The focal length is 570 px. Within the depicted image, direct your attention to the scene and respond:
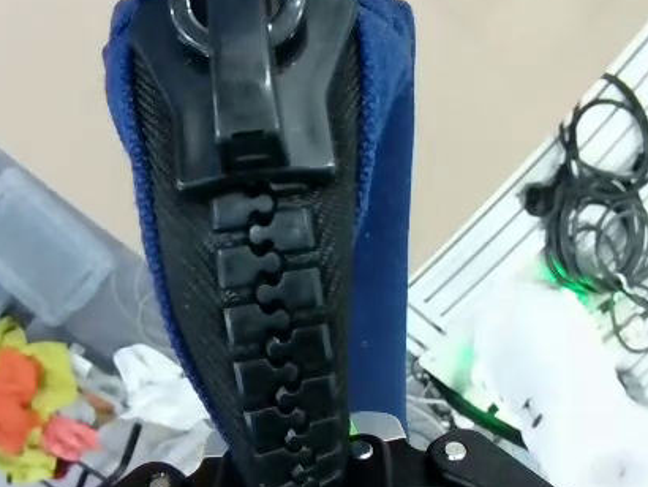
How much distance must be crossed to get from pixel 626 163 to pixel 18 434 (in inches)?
61.42

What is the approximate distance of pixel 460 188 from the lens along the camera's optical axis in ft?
1.56

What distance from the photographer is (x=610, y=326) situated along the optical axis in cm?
63.3

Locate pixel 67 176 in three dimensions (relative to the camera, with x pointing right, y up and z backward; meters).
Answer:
(-0.217, 0.057, -0.450)

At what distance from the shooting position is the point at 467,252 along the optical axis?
0.65m

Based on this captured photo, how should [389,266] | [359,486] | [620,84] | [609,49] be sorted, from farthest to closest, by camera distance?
[620,84] > [609,49] > [389,266] > [359,486]

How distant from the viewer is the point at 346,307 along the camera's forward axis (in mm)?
83

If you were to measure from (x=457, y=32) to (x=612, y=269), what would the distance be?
374 millimetres

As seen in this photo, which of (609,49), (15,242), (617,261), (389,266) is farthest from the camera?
(15,242)

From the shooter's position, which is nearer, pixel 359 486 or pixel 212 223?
pixel 212 223

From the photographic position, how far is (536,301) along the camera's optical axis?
640 millimetres

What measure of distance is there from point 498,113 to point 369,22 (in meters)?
0.39

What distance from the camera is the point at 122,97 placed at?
8.3 cm

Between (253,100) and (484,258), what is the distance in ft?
2.04

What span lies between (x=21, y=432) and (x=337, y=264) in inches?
64.59

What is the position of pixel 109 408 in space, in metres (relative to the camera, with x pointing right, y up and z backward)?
(-0.625, -0.496, -1.573)

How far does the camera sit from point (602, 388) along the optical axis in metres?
0.51

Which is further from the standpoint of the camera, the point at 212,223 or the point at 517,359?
the point at 517,359

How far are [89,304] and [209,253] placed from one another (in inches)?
62.39

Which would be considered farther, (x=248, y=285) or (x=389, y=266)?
(x=389, y=266)

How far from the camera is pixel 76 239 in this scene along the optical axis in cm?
143.2

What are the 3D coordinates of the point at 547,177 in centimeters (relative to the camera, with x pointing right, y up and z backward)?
(25.4, 7.2, -61.6)

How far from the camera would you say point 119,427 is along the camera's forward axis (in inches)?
66.22
